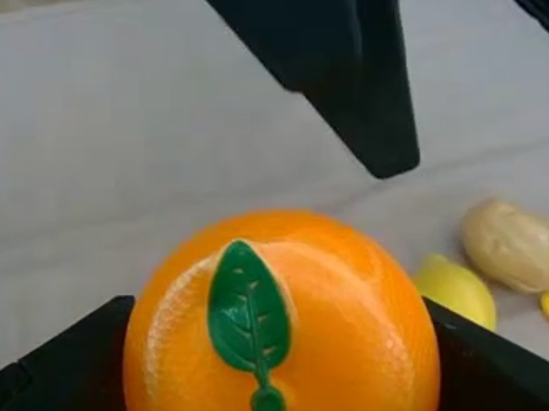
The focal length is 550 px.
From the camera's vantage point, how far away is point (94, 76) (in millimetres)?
368

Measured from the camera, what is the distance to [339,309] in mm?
72

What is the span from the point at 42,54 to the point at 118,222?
158 mm

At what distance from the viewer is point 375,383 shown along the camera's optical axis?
7.1cm

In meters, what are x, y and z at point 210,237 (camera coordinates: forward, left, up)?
(0.081, 0.010, -0.005)

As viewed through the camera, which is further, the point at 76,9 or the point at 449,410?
the point at 76,9

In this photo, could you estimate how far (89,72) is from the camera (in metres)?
0.369

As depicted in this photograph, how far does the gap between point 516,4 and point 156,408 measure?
52.3 centimetres

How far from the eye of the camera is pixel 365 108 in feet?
0.435

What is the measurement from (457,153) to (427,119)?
1.33 inches

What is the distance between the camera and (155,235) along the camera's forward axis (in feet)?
0.972

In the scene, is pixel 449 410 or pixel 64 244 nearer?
pixel 449 410

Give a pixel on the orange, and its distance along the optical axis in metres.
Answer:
(281, 363), 0.070 metres

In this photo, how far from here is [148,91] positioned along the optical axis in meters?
0.366

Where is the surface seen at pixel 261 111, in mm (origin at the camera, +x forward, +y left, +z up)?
(370, 10, 63)

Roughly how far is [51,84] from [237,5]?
0.314 meters

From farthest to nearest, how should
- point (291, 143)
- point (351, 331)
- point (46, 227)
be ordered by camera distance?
point (291, 143), point (46, 227), point (351, 331)

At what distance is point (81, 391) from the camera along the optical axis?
69 mm
